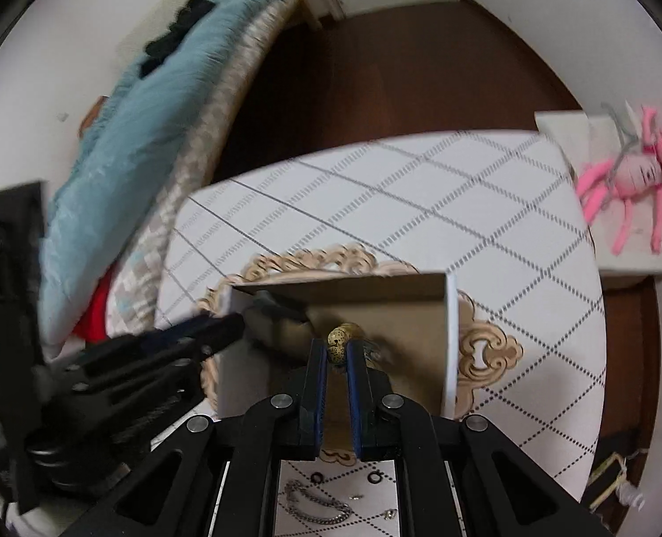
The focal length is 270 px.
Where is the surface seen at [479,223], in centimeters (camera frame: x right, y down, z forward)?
(13.9, -4.3, 22.6)

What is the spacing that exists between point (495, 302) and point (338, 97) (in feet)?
3.73

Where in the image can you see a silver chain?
[316, 506]

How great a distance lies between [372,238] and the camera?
264mm

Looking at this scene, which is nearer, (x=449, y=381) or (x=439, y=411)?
(x=449, y=381)

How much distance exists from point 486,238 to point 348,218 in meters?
0.14

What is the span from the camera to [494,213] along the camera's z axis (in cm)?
22.3

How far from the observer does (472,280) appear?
0.21m

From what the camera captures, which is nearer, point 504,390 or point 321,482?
point 504,390

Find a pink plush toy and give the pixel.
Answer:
[626, 177]

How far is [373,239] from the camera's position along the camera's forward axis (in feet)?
0.86

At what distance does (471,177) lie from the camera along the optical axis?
24.1 centimetres

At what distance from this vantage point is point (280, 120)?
1.11 meters

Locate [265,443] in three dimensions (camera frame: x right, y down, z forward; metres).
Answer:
(-0.017, 0.043, 0.057)

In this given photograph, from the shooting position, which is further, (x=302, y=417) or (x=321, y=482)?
(x=321, y=482)

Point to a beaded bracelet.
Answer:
[341,338]

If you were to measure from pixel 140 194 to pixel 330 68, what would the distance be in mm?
1201

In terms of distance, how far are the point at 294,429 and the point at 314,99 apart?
1302 mm

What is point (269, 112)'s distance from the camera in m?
1.16

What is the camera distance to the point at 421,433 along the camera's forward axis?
0.06 m
